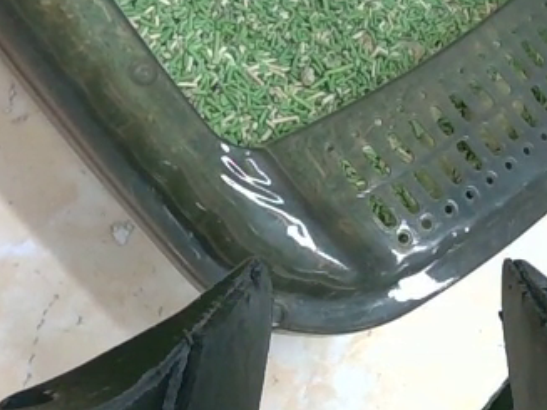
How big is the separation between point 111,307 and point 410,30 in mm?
166

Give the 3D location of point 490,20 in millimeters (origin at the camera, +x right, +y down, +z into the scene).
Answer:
(82, -70, 238)

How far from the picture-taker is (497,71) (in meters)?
0.233

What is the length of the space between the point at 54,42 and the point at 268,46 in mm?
82

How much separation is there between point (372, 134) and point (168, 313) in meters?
0.109

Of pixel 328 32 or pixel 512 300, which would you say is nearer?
pixel 512 300

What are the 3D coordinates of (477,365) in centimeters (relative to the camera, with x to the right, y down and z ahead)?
(9.4, 7.4, 29.1)

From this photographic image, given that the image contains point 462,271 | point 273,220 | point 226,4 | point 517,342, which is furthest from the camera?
point 226,4

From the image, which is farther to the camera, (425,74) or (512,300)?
(425,74)

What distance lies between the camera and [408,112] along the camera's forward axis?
224 millimetres

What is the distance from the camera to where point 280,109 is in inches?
9.46

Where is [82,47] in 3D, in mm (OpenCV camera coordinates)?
(-52, -44, 193)

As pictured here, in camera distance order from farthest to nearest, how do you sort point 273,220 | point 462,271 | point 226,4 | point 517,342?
point 226,4 > point 462,271 > point 273,220 > point 517,342

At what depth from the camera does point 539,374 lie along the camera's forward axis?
0.107m

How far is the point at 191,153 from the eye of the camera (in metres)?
0.193

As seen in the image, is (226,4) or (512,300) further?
(226,4)

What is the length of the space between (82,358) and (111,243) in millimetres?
44

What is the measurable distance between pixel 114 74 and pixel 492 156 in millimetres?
127

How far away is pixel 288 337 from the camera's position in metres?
0.274

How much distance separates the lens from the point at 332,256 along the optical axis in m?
0.202

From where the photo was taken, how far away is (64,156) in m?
0.266

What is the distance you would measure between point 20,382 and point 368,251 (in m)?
0.136

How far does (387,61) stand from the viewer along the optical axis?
0.260m
